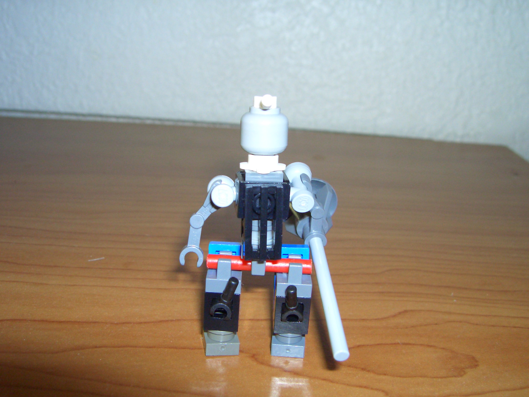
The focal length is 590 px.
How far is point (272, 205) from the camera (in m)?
0.120
